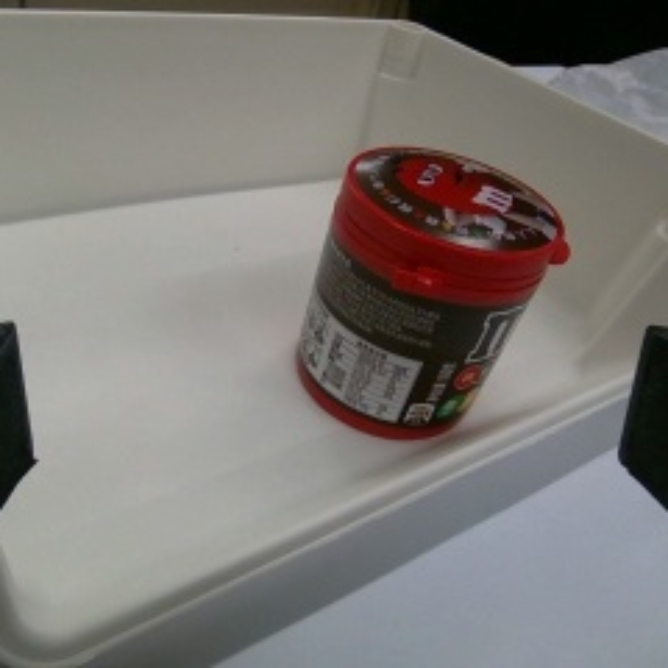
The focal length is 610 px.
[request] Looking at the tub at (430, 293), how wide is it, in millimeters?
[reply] 60 millimeters
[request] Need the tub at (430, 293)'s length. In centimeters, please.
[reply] 9.0 centimeters
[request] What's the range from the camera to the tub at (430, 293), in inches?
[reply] 6.4 inches
